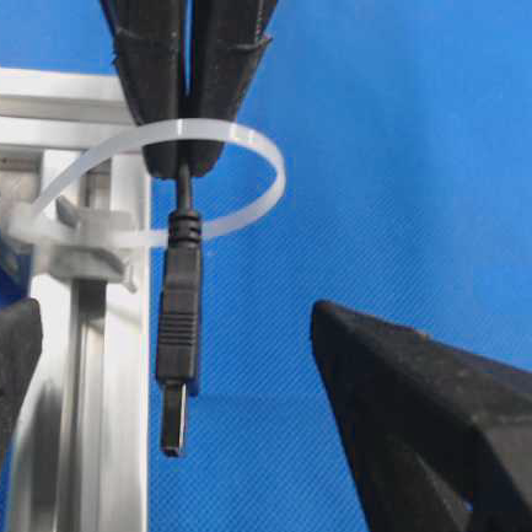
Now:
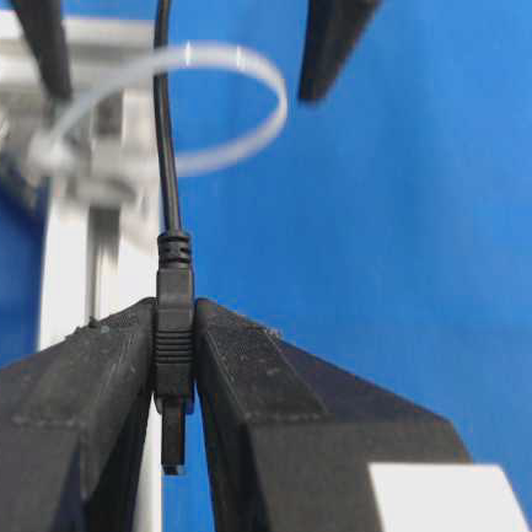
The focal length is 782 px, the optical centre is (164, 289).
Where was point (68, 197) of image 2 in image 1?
[50, 267]
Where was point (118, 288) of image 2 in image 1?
[102, 365]
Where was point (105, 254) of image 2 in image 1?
[89, 333]
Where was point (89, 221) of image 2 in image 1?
[72, 294]
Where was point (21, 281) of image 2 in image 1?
hidden
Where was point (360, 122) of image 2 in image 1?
[364, 185]
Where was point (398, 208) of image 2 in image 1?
[404, 278]
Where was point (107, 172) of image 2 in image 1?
[93, 241]
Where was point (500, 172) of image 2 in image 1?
[511, 240]
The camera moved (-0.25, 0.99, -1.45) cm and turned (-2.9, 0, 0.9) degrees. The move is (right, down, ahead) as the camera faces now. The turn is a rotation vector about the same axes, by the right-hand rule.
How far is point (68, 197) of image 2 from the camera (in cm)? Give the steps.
In image 1: (50, 267)
Lens distortion: small
With the camera's turn undone = (50, 267) rotated by (2.9, 0, -0.9) degrees = (49, 229)
Disparity in y = 229 - 197 = 32 px
Pixels from centre = 229 - 289 = -60 px
Depth = (focal length * move down - pixels from centre * move ahead) / disparity = (782 * 0.99 - (-60) * (-1.45)) / 32 = (774.18 - 87) / 32 = 687.18 / 32 = 21.5 cm
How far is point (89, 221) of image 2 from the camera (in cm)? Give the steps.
In image 1: (72, 294)
Lens distortion: small
With the camera's turn undone = (72, 294) rotated by (2.9, 0, -0.9) degrees = (72, 256)
Disparity in y = 256 - 221 = 35 px
Pixels from centre = 256 - 289 = -33 px
Depth = (focal length * move down - pixels from centre * move ahead) / disparity = (782 * 0.99 - (-33) * (-1.45)) / 35 = (774.18 - 47.85) / 35 = 726.33 / 35 = 20.8 cm
